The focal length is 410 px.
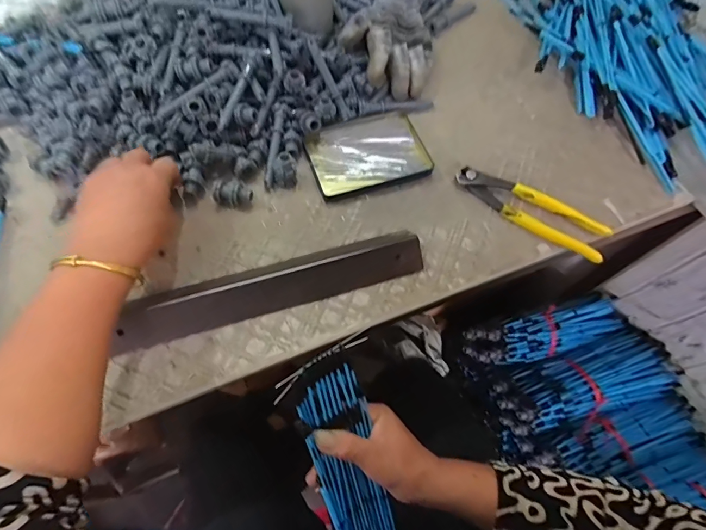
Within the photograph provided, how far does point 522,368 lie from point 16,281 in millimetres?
765

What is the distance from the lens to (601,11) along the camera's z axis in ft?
1.718

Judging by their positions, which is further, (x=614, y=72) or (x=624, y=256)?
(x=624, y=256)

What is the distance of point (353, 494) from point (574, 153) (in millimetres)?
447

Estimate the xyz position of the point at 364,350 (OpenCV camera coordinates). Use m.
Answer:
(0.026, 0.199, 0.968)

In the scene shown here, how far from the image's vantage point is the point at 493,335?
2.462 feet

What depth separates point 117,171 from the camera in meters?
0.353

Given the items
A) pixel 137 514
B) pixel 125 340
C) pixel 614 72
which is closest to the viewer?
pixel 125 340

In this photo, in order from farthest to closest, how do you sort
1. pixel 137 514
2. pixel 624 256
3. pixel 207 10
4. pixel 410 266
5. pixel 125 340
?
pixel 137 514
pixel 624 256
pixel 207 10
pixel 410 266
pixel 125 340

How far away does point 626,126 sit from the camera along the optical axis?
1.614 ft

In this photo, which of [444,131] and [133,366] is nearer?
[133,366]

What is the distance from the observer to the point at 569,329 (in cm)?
80.3

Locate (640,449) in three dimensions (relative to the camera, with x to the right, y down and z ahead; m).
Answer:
(0.486, 0.312, 0.720)

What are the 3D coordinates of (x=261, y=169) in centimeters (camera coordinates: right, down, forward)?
(-9.9, -10.3, 44.7)

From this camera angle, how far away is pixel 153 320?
0.353 metres

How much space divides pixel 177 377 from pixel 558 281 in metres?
0.820

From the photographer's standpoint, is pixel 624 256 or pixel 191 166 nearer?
pixel 191 166

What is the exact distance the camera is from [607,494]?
1.158 feet

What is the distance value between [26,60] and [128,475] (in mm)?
904

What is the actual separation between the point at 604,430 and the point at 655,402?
0.109 metres

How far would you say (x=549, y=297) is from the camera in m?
0.941

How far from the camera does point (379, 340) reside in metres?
0.981

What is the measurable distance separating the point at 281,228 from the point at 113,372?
0.200 metres
